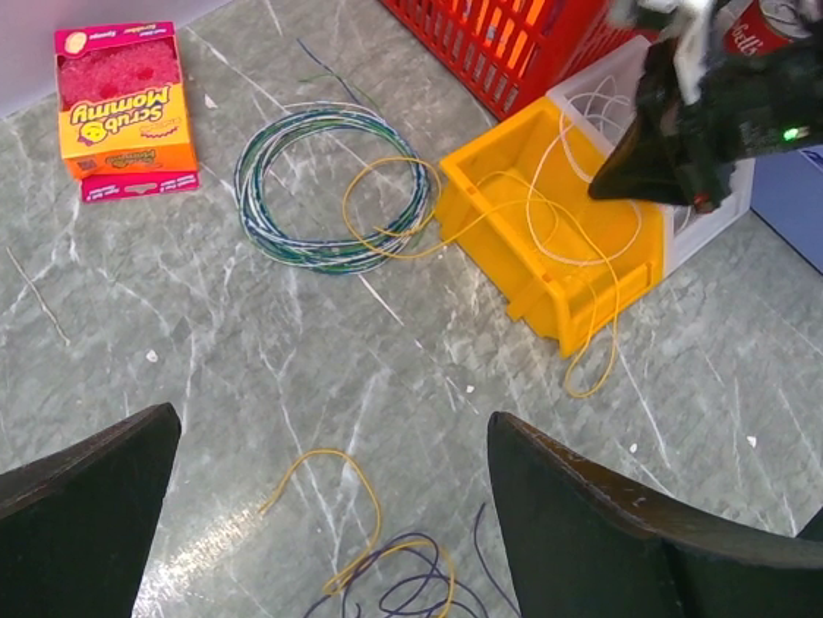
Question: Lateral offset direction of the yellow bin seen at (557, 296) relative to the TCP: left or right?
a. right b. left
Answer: a

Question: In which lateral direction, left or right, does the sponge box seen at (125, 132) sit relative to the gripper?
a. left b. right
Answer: a

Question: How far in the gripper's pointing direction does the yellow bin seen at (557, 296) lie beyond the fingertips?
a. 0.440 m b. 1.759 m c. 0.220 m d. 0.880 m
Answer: c

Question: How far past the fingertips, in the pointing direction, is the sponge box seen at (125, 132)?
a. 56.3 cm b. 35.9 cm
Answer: b

